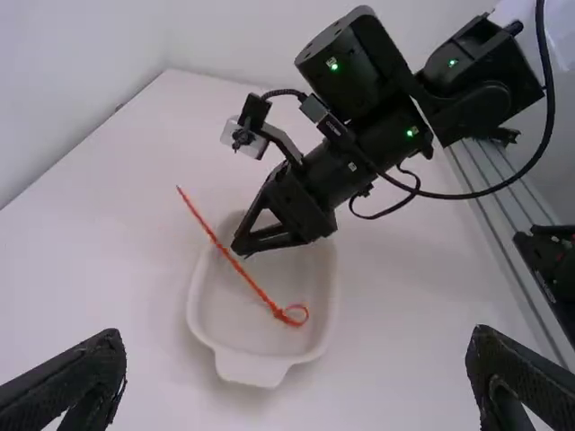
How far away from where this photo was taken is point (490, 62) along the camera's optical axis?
247 millimetres

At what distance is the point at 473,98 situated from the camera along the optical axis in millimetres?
252

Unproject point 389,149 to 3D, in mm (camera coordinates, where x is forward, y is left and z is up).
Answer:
(294, -79, 58)

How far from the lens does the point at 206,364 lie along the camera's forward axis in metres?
0.326

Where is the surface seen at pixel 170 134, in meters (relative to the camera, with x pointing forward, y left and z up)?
(0.619, 0.221, 0.150)

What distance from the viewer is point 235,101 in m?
0.774

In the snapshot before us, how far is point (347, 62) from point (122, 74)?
578mm

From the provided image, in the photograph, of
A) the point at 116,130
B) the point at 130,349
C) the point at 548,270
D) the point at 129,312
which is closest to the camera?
the point at 130,349

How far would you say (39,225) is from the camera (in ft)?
1.353

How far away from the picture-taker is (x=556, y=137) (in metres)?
0.841

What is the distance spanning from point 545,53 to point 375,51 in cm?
11.7

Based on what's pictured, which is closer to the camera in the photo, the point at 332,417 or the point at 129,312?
the point at 332,417

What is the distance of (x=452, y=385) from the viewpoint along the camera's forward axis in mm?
354

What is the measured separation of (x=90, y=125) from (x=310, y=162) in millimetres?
471

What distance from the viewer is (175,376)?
1.025 ft

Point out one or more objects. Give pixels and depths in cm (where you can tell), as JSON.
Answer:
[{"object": "white dish", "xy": [262, 368], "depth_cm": 29.0}, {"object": "red cable tie", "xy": [278, 312]}]

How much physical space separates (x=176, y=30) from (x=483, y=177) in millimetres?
737

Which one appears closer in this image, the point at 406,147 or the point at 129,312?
the point at 406,147
